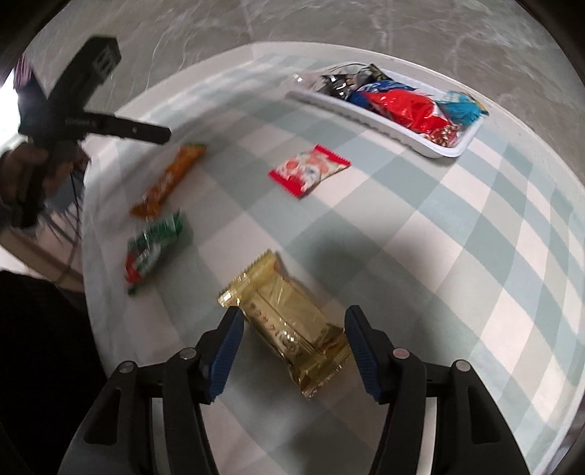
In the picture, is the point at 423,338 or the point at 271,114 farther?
the point at 271,114

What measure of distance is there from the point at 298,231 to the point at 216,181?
0.113 m

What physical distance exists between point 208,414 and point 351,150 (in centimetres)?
27.1

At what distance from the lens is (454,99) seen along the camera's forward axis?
0.566 feet

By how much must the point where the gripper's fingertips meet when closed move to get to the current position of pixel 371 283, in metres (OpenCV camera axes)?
(0.054, -0.014, 0.020)

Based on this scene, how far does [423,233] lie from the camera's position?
0.161 m

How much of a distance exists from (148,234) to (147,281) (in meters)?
0.045

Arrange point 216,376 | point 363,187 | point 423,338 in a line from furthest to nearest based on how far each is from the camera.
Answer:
point 363,187
point 423,338
point 216,376

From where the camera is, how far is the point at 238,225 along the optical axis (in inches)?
7.44

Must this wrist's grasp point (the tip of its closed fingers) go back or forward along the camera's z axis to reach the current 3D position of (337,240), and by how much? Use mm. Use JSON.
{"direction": "forward", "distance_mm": 40}

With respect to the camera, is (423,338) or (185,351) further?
(423,338)

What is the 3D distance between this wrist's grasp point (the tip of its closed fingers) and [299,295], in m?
0.013

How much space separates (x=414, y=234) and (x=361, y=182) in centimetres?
6.9

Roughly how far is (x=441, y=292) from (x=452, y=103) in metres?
0.233

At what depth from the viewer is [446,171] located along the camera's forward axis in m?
0.188

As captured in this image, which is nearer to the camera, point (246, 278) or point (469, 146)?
point (246, 278)

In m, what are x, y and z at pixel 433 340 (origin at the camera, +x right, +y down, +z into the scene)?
(0.096, 0.061, 0.123)

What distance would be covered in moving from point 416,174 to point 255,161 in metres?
0.171

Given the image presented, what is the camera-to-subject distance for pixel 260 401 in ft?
0.400

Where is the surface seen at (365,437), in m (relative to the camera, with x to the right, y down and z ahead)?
(0.046, 0.119, 0.101)

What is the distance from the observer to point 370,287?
0.149 meters

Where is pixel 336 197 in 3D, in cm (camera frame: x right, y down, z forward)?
(3.8, -4.8, 18.8)

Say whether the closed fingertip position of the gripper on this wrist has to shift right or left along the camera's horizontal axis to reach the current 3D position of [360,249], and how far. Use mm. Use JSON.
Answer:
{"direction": "right", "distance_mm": 49}

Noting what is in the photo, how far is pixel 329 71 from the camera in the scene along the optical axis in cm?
26.4

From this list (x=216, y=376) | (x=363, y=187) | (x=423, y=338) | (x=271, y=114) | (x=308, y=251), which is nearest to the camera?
(x=216, y=376)

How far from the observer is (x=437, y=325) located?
0.127 meters

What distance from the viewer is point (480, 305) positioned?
0.410 feet
